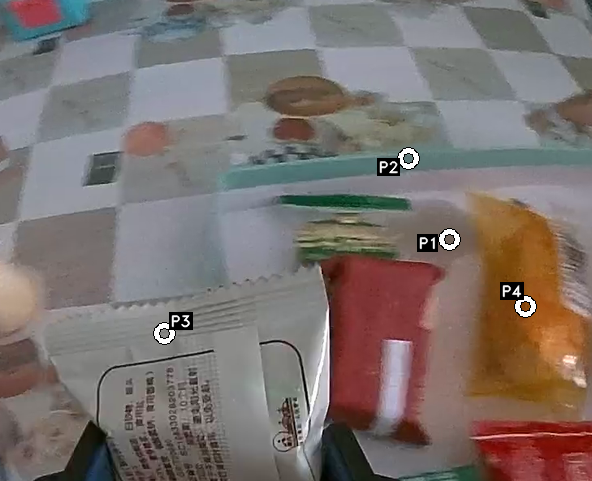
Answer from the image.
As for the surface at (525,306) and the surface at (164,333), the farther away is the surface at (525,306).
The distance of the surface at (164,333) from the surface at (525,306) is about 15.7 cm.
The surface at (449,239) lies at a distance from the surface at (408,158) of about 4.7 cm.
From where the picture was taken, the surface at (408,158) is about 25.3 cm away.
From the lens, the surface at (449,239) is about 25.5 cm away.
